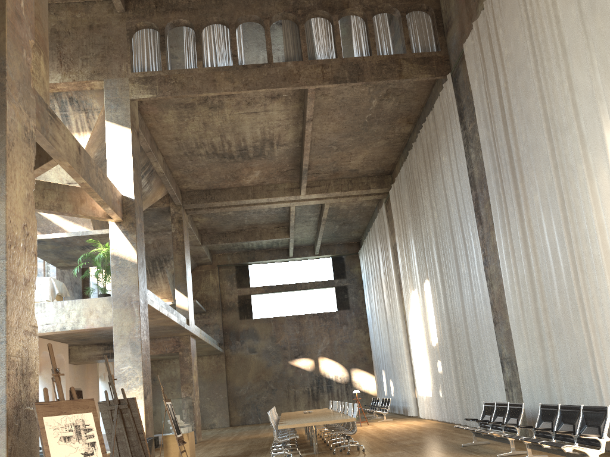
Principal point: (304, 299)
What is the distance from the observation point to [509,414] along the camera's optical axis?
30.6 ft

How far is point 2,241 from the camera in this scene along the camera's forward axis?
16.4ft

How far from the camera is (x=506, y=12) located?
9.68m

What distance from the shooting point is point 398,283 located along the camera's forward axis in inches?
816

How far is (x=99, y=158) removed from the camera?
14530mm

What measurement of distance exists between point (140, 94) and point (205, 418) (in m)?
18.5

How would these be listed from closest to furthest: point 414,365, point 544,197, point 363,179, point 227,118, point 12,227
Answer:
point 12,227 → point 544,197 → point 227,118 → point 414,365 → point 363,179

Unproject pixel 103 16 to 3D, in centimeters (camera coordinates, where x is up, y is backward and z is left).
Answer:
(707, -1307, 504)

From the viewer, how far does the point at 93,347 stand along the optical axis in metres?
18.8

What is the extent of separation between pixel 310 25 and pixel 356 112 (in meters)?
2.84

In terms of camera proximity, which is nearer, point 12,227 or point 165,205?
point 12,227

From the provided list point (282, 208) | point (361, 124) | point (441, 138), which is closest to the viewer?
point (441, 138)

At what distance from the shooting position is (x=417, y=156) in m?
16.1

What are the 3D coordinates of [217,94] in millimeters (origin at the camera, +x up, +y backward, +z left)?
(5043, -12871, 2160)

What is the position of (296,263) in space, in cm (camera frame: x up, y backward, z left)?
(402, -5861, 90)

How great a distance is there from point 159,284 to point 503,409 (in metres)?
19.3

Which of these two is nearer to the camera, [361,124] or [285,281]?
[361,124]

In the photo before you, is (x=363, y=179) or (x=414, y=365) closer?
(x=414, y=365)

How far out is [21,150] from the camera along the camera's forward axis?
546 centimetres

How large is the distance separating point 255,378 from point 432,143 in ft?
56.7

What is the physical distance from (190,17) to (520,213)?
9.43 meters

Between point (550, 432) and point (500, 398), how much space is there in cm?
414

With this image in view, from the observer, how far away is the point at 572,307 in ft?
27.6
